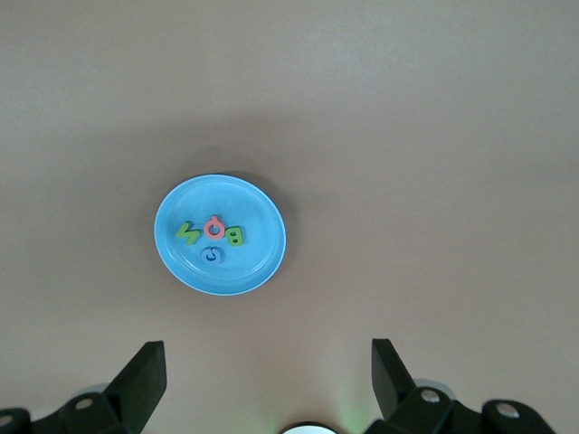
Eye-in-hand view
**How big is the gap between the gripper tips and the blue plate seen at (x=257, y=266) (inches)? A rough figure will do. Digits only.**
16

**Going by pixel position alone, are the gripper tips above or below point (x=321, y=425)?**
above

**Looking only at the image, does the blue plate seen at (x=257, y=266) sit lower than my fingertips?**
no

